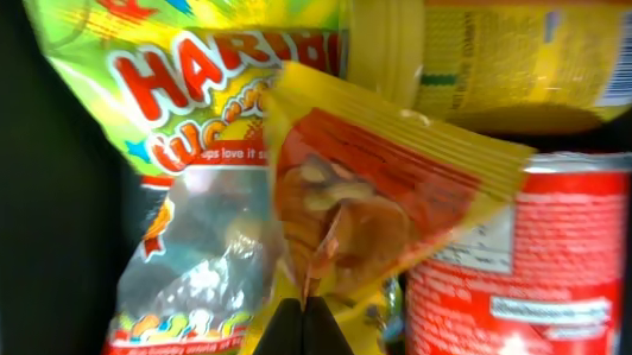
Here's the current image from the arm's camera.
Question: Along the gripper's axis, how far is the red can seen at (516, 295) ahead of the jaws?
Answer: 1.6 centimetres

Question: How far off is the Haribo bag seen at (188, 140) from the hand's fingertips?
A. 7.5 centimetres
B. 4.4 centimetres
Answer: A.

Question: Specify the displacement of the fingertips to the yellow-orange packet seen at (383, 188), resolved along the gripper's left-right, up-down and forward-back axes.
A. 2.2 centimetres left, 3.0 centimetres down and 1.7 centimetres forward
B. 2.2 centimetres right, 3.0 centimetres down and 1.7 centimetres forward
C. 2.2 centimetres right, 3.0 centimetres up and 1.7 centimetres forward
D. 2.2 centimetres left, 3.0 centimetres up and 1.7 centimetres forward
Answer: C.

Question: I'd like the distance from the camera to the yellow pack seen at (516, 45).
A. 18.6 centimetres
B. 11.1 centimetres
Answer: B.

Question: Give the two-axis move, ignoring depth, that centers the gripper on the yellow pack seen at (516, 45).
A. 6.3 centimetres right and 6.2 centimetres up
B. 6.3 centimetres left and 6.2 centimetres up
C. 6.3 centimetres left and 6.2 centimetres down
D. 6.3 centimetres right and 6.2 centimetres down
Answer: A.

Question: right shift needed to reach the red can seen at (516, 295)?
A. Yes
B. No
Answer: A.

